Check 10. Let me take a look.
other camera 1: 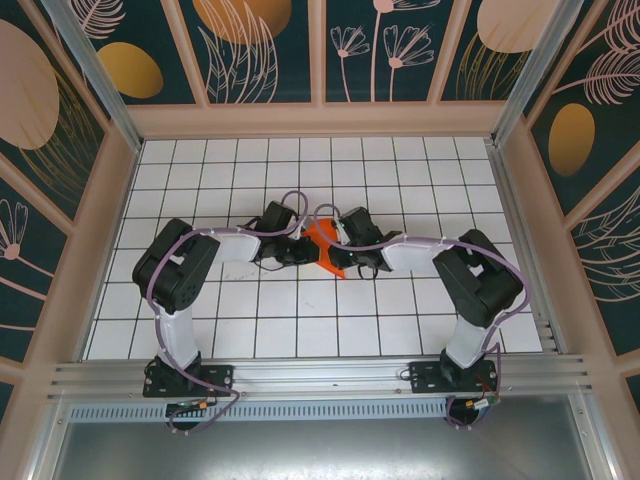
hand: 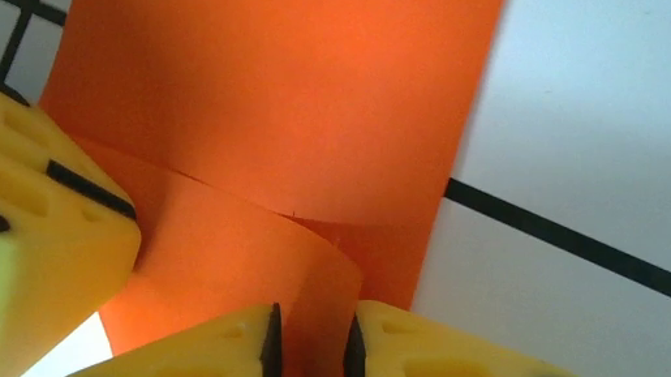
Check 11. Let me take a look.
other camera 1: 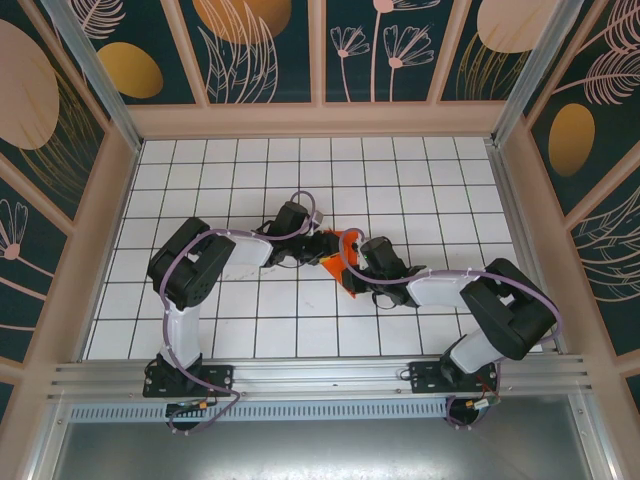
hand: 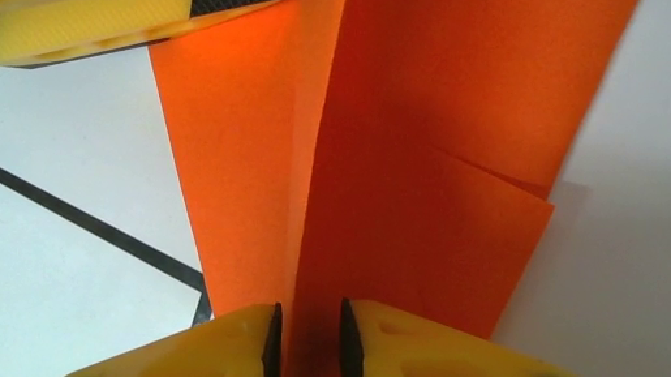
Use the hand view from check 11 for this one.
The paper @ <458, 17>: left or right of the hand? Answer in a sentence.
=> Measured against the claw, the paper @ <458, 17> lies right.
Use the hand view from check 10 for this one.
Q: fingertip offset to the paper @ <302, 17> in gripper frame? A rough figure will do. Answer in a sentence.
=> The move that takes the tool tip to the paper @ <302, 17>, in its own frame, is 0 inches left, 2 inches up and 2 inches forward.
